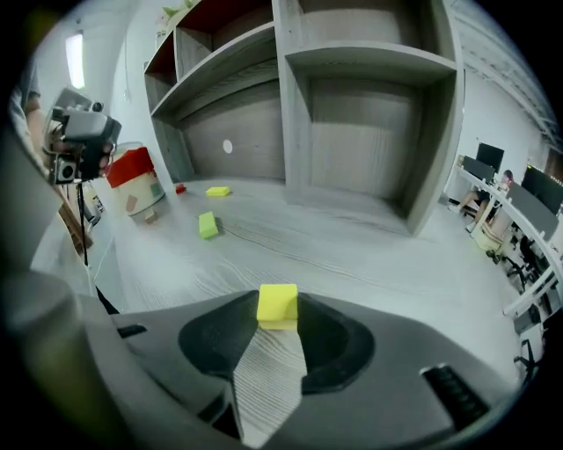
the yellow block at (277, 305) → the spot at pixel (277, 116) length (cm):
39.9
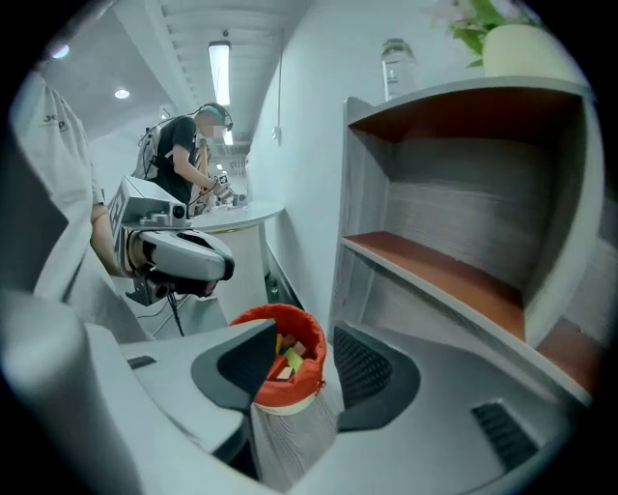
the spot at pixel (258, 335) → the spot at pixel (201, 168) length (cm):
412.9
